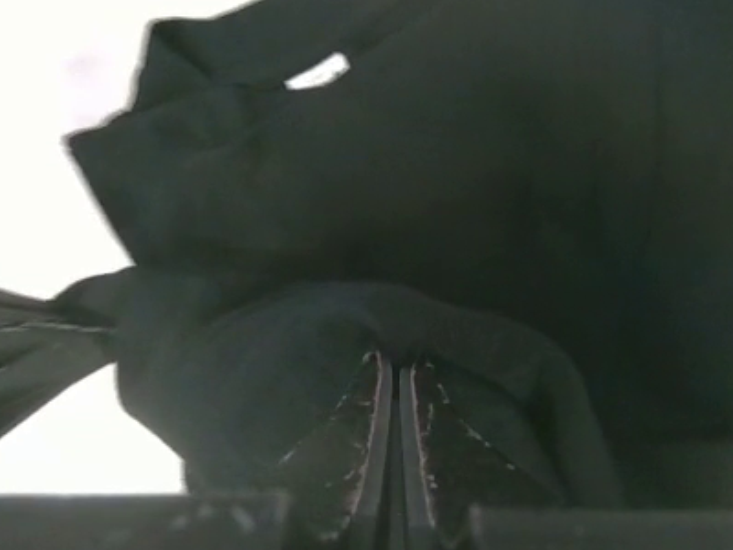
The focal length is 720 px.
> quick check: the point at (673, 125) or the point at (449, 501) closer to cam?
The point at (449, 501).
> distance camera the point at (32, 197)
43 cm.
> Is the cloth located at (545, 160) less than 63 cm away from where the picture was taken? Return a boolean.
True
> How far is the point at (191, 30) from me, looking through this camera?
33 cm.
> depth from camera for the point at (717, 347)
23 cm.
